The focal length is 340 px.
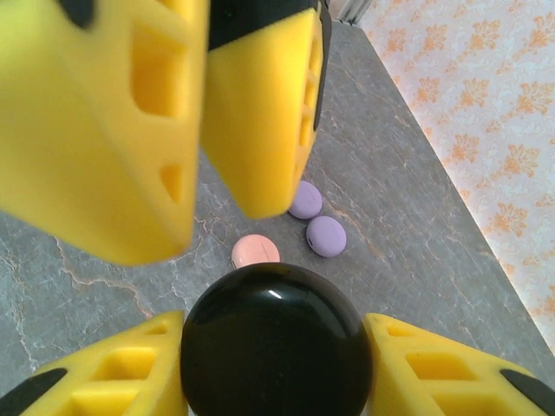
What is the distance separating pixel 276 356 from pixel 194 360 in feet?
0.06

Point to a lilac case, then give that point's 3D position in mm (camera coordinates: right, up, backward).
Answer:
(304, 200), at (28, 5, -397)

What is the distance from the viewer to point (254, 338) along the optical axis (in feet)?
0.26

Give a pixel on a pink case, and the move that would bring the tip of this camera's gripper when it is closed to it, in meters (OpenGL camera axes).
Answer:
[255,251], offset (-0.026, -0.011, -0.241)

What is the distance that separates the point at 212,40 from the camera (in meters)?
0.09

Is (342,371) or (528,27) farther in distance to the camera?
(528,27)

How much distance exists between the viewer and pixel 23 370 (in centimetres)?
23.4

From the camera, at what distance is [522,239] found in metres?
0.53

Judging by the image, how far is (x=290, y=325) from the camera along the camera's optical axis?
3.06 inches

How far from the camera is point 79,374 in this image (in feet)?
0.20

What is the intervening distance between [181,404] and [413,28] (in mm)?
782

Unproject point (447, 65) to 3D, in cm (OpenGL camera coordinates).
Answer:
(30.7, 25.9, -62.3)

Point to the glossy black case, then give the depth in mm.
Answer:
[276,347], 78 mm

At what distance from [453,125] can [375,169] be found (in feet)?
0.72

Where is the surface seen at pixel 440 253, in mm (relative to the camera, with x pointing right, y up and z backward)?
(230, -70, -486)

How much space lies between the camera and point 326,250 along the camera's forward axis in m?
0.38

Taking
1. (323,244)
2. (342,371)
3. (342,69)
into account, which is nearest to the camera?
(342,371)

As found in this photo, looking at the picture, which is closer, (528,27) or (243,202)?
(243,202)

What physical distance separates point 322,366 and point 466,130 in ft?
2.08

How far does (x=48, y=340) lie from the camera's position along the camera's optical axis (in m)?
0.25
